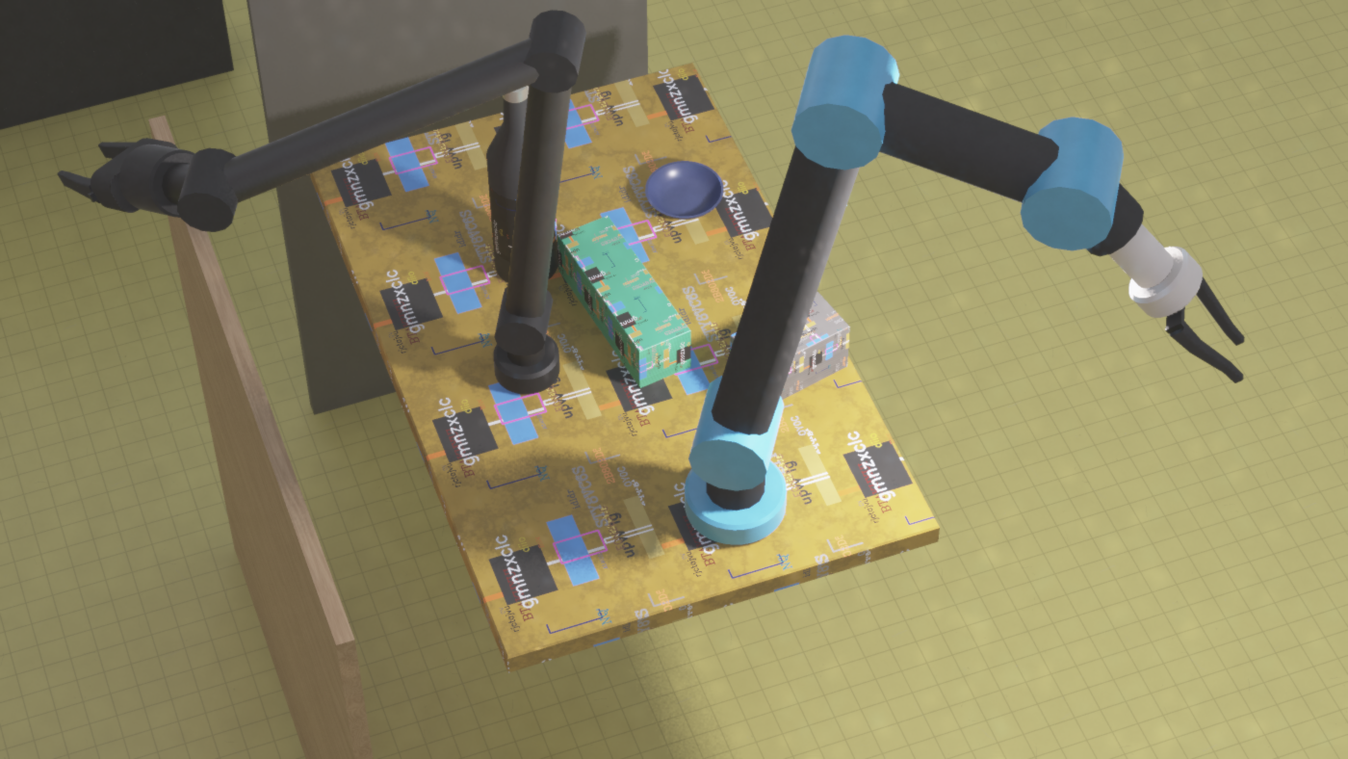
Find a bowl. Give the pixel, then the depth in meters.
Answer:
(684, 190), 3.628 meters

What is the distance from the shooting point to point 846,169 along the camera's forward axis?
280.7 cm

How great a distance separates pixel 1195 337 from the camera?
2.88 metres

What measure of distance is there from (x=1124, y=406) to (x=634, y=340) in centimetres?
118.3

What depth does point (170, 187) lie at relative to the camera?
119.54 inches

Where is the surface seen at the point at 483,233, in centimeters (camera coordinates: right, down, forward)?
(-22.9, -17.6, 359.0)

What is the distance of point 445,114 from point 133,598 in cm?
135.2

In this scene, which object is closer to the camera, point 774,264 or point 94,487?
point 774,264

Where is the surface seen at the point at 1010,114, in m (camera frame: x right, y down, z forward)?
(0.534, -0.421, 4.727)

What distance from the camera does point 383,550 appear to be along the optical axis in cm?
418.4

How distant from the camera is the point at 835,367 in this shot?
3438 mm

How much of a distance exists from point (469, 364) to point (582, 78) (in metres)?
0.70

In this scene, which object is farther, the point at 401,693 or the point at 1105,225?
the point at 401,693

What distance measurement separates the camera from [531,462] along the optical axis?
3365 mm

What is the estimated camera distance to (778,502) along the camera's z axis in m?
3.28

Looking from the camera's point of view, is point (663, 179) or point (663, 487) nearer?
point (663, 487)

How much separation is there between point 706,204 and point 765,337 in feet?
1.96

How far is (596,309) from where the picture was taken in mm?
3471
